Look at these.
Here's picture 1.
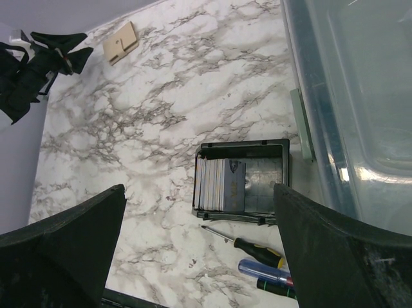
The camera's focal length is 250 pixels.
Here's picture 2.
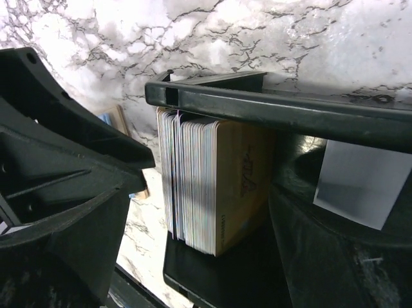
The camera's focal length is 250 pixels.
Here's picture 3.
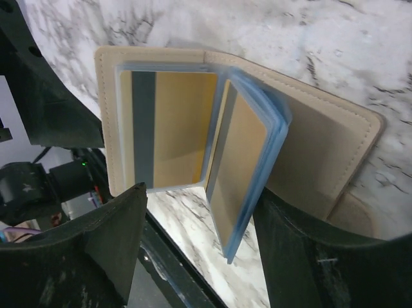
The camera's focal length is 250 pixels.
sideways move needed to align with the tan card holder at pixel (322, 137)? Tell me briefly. Around 2.4 in to the right.
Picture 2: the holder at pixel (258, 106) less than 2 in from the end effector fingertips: Nope.
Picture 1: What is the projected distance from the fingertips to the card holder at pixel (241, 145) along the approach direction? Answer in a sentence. That'd be 7.0 in.
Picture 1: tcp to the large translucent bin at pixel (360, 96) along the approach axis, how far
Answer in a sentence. I'd say 3.5 in.
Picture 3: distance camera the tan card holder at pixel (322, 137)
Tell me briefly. 4.9 in or so.
